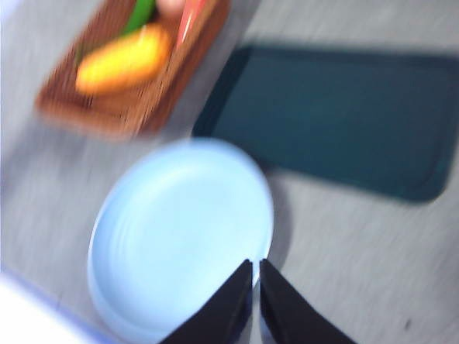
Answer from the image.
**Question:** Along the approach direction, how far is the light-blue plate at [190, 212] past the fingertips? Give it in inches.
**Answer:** Roughly 9.2 in

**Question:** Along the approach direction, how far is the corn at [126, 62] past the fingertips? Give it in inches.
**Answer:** Roughly 14.3 in

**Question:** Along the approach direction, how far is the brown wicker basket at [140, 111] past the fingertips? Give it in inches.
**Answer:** Roughly 10.7 in

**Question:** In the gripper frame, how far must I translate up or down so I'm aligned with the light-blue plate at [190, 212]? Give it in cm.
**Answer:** Down 9.0 cm

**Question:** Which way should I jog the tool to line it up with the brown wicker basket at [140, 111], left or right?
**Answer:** Left

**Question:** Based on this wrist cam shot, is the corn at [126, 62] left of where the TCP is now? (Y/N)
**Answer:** Y

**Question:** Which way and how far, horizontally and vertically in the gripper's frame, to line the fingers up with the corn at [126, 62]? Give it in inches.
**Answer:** Left 6.3 in, up 2.2 in

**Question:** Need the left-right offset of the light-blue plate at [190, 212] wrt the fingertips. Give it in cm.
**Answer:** Left 6.9 cm

